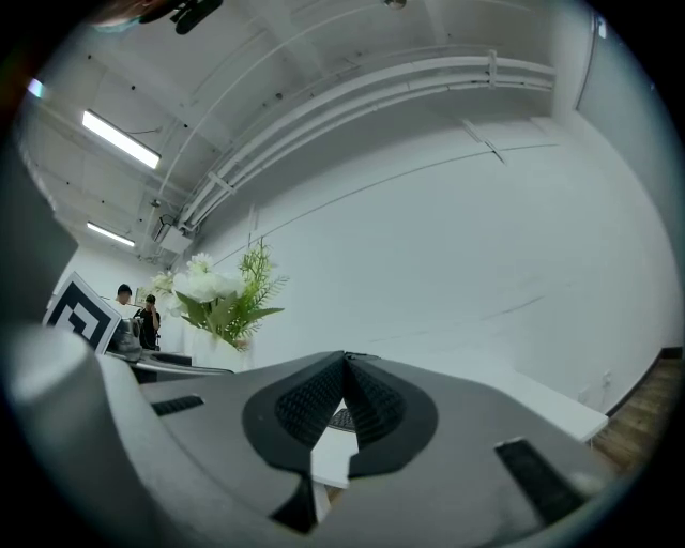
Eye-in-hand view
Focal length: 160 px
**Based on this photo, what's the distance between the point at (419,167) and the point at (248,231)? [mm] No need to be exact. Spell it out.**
Two thousand one hundred thirty-eight millimetres

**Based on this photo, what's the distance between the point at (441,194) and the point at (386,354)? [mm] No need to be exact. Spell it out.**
One thousand one hundred seventy-one millimetres

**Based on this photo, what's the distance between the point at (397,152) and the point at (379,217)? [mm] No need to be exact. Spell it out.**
Eight hundred nineteen millimetres

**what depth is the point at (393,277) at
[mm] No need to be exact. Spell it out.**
One thousand twelve millimetres

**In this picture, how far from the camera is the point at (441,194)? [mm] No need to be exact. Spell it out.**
One thousand nineteen millimetres

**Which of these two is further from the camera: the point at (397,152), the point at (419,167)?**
The point at (397,152)

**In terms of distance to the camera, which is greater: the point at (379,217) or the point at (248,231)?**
The point at (248,231)

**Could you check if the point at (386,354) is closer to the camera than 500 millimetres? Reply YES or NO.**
NO

